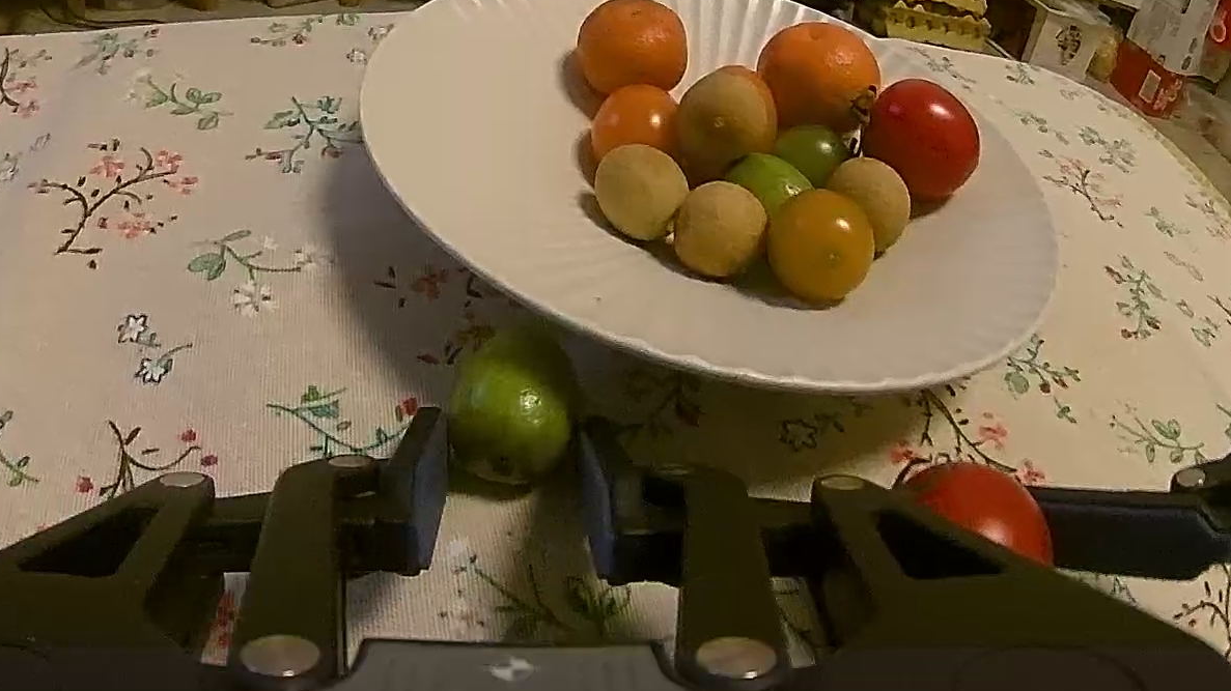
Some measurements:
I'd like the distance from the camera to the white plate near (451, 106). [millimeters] 223
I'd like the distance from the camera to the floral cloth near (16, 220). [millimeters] 201
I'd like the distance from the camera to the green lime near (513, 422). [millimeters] 147
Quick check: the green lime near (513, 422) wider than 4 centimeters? no
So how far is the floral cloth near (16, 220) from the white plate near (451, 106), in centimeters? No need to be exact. 14
